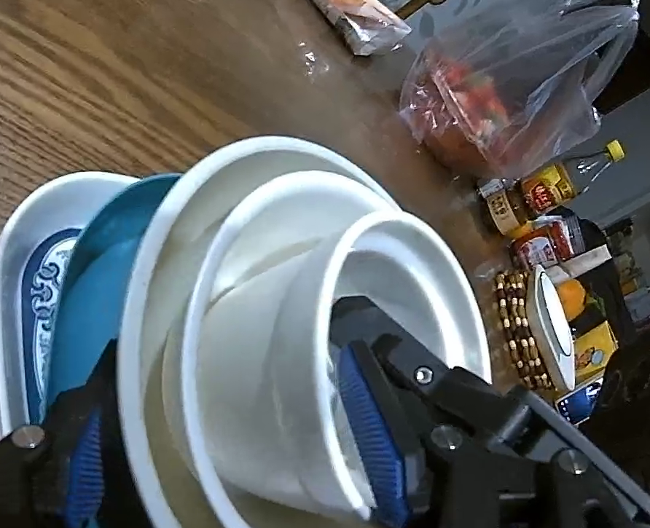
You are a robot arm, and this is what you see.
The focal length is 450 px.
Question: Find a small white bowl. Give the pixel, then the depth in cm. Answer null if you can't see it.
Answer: x=388, y=242, 12.5 centimetres

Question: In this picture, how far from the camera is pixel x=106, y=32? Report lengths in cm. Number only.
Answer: 18.8

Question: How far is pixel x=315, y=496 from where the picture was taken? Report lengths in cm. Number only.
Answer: 8.7

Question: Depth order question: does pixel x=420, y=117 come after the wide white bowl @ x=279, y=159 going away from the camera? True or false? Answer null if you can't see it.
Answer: True.

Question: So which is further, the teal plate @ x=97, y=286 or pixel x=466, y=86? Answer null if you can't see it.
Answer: pixel x=466, y=86

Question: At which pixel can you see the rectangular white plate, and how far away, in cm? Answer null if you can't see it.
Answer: x=9, y=286, 10.0 centimetres

